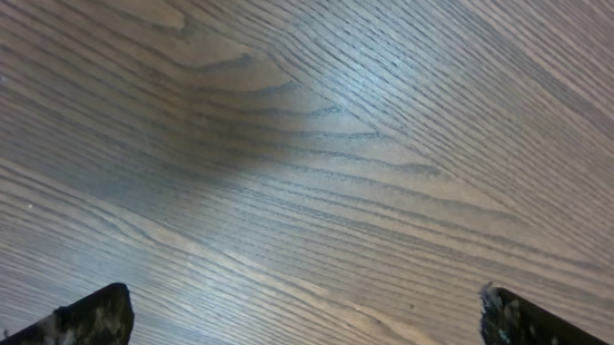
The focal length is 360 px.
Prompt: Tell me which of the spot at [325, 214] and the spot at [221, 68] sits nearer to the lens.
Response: The spot at [221, 68]

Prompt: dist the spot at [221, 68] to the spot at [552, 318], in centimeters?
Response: 19.1cm

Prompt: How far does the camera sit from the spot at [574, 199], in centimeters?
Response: 27.3cm

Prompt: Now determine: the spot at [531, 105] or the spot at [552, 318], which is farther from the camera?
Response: The spot at [531, 105]

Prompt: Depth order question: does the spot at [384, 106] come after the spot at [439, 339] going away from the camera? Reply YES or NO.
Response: NO

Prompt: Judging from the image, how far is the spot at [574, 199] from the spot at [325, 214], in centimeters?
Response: 19.5cm

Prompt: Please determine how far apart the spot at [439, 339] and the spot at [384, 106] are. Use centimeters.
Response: 20.8cm

